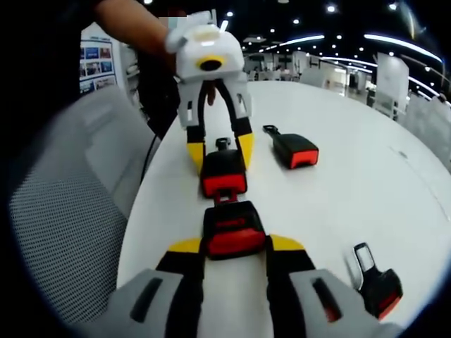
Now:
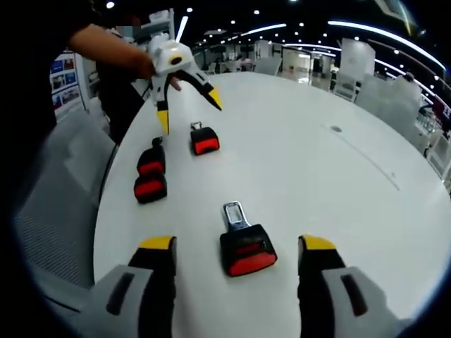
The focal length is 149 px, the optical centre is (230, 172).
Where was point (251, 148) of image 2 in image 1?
[346, 168]
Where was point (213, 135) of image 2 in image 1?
[312, 145]
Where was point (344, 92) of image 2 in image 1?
[383, 111]
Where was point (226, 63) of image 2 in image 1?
[265, 72]
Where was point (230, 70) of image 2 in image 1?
[270, 79]
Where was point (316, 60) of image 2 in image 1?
[351, 75]
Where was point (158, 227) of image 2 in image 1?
[249, 284]
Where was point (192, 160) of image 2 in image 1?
[283, 175]
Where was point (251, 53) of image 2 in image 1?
[289, 64]
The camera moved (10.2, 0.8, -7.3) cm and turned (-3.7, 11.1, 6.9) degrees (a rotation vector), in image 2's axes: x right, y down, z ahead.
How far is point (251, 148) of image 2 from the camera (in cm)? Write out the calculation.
Match in image 1: (346, 168)
Lens distortion: too large to triangulate
Depth ~ 28.8 cm
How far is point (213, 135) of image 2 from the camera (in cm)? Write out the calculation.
Match in image 1: (312, 145)
Lens distortion: too large to triangulate
Depth ~ 26.9 cm
